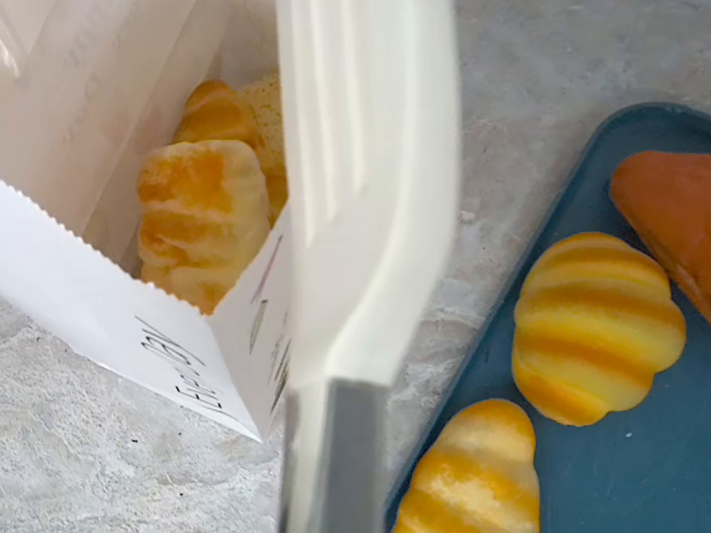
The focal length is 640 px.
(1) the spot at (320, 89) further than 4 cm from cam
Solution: yep
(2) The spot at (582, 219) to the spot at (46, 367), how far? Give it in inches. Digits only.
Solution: 12.7
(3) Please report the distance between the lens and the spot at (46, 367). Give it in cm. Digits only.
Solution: 36.3
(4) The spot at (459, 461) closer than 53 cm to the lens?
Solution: yep
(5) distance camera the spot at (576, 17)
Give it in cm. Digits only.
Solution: 46.9
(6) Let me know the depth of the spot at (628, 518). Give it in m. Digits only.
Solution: 0.375
